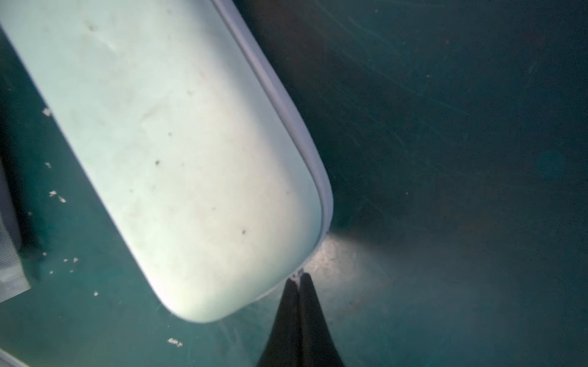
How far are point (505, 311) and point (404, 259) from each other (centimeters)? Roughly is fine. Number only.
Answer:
6
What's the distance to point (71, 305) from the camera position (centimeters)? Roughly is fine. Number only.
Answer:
18
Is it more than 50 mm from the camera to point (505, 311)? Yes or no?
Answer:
yes
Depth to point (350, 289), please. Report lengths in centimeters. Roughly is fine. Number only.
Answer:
13
